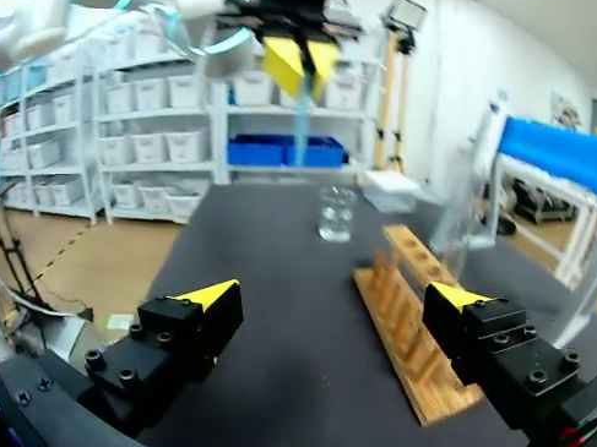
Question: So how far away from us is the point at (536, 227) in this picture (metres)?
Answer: 2.09 meters

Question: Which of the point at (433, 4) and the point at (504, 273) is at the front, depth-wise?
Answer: the point at (504, 273)

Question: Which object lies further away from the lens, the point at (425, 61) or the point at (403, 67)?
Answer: the point at (425, 61)

